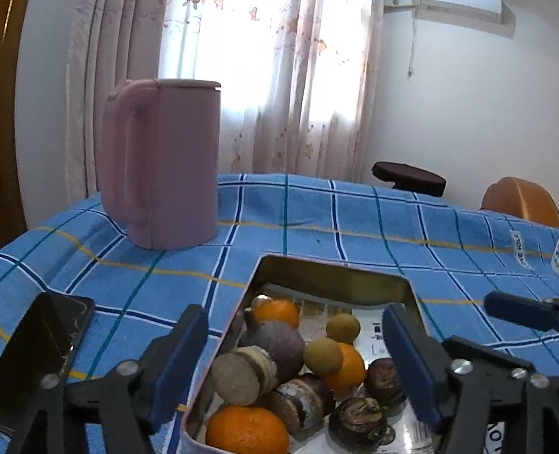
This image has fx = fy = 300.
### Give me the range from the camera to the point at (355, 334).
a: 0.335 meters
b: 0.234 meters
b

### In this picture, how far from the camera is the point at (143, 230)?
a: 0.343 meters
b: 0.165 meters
a

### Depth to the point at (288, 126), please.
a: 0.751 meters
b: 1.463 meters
b

